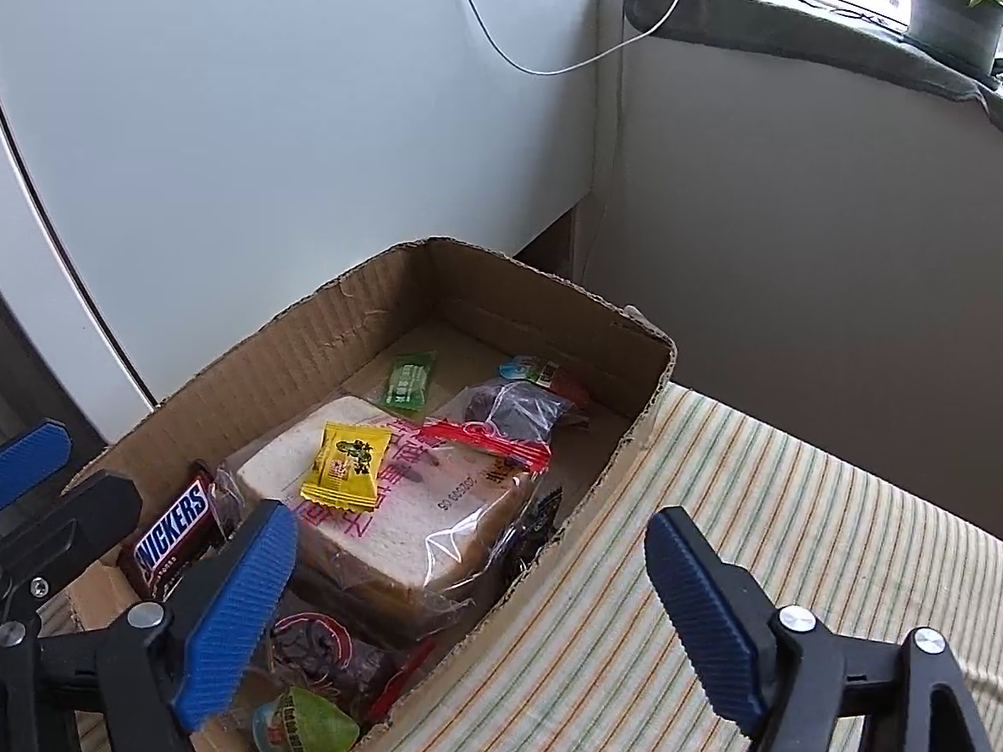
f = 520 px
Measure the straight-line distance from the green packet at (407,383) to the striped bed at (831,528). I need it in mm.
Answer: Around 240 mm
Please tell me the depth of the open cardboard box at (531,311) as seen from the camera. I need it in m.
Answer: Around 0.275 m
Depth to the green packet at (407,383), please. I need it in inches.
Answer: Around 11.1 in
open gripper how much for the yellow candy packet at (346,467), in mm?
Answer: Around 25 mm
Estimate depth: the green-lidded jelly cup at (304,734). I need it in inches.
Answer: Around 5.6 in
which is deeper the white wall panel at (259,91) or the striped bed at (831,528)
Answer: The white wall panel
